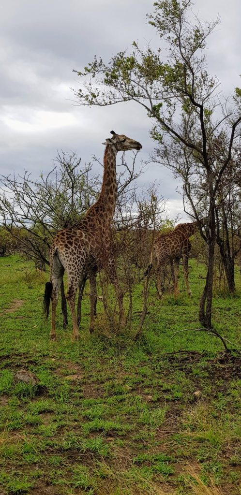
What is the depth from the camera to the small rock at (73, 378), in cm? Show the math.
Edges: (64, 378), (80, 377)
True span parallel to the image plane ≈ 25.1 cm
Apparent span = √((80 - 64)² + (378 - 377)²) = 16 px
Focal length ≈ 400 px
Depth = focal length · true span / apparent span = 400 · 25.1 / 16 = 627.5 cm
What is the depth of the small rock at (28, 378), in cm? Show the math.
Edges: (13, 376), (39, 381)
True span parallel to the image plane ≈ 37.3 cm
Apparent span = √((39 - 13)² + (381 - 376)²) = 26 px
Depth = focal length · true span / apparent span = 400 · 37.3 / 26 = 573.8 cm
